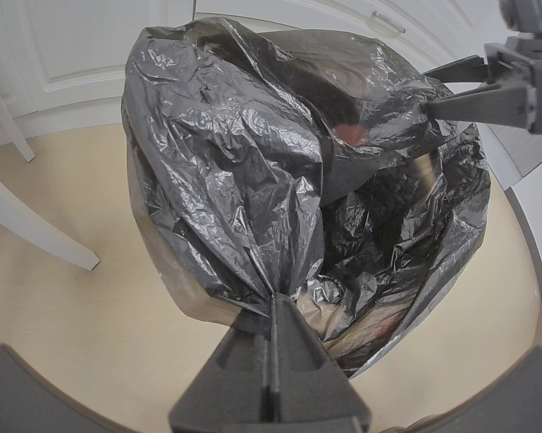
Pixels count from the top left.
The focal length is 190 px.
- estimated depth of point (x=391, y=34): 29 cm
- lens-to-point (x=192, y=338) distance: 26 cm
- Distance (point (x=117, y=328), point (x=391, y=34)): 80 cm
- deeper of point (x=107, y=166) and point (x=117, y=328): Point (x=107, y=166)
- distance camera to point (x=346, y=24): 27 cm
- Distance (point (x=108, y=248), point (x=272, y=24)): 51 cm
